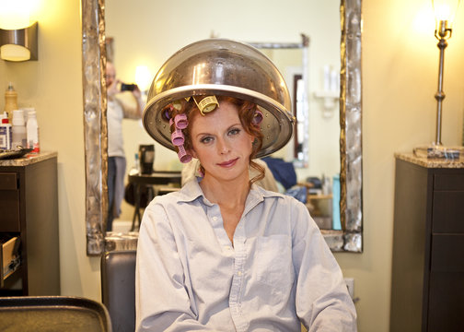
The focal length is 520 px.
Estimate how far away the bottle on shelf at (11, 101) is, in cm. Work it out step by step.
Opposite edges: (11, 82), (10, 121)
Real span ≈ 16.8 cm
Apparent span = √((11 − 10)² + (121 − 82)²) = 39 px
Depth = focal length × real span ÷ apparent span = 520 × 16.8 ÷ 39 = 224.0 cm
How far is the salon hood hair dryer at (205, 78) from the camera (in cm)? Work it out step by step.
Opposite edges: (142, 117), (294, 117)
Real span ≈ 35.6 cm
Apparent span = 294 − 142 = 152 px
Depth = focal length × real span ÷ apparent span = 520 × 35.6 ÷ 152 = 121.8 cm
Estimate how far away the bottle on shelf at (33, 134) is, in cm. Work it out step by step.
Opposite edges: (31, 109), (33, 152)
Real span ≈ 18.6 cm
Apparent span = √((33 − 31)² + (152 − 109)²) = 43 px
Depth = focal length × real span ÷ apparent span = 520 × 18.6 ÷ 43 = 224.9 cm
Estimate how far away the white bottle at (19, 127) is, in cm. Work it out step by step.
Opposite edges: (18, 109), (19, 147)
Real span ≈ 16.2 cm
Apparent span = √((19 − 18)² + (147 − 109)²) = 38 px
Depth = focal length × real span ÷ apparent span = 520 × 16.2 ÷ 38 = 221.7 cm
